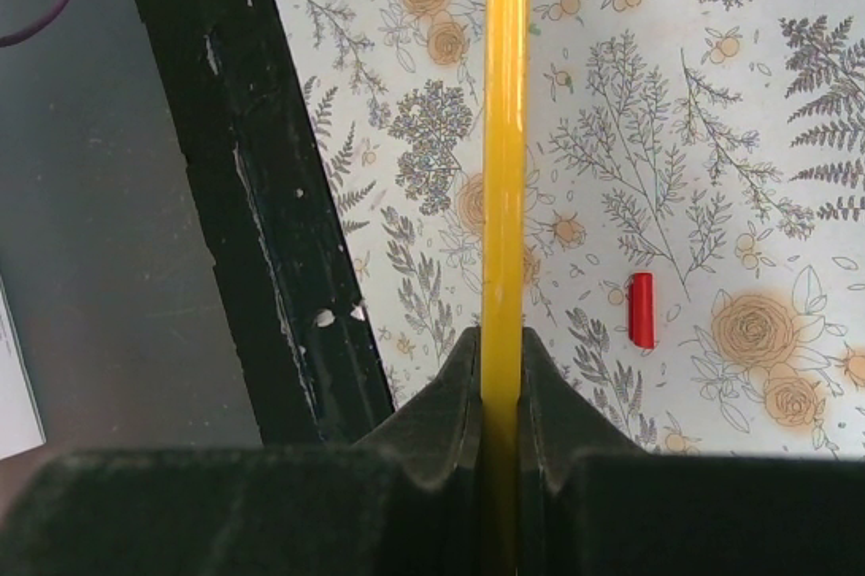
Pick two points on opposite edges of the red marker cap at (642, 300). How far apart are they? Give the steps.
Real size ≈ 4.1 cm
Edges: (642, 273), (642, 346)
Size in pixels = 346 - 273 = 73 px
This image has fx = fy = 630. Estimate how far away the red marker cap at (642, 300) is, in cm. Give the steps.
Distance = focal length * real size / size in pixels = 630 * 4.1 / 73 = 35.4 cm
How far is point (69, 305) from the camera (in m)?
0.54
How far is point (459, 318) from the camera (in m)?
0.40
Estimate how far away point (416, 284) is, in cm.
41.0
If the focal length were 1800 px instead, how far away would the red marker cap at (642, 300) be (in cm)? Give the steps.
Distance = focal length * real size / size in pixels = 1800 * 4.1 / 73 = 101.1 cm
